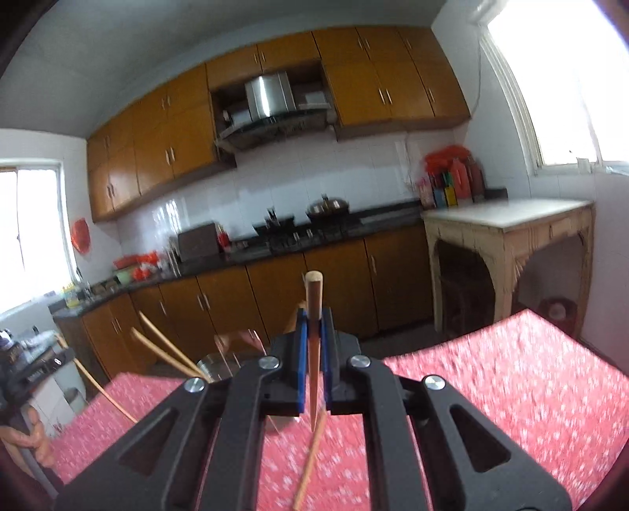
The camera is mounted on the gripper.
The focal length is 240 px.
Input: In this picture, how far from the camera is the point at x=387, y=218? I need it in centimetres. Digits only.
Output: 175.8
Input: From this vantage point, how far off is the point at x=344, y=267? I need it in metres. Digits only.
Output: 1.477
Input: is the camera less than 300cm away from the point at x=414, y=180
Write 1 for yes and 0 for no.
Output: 1
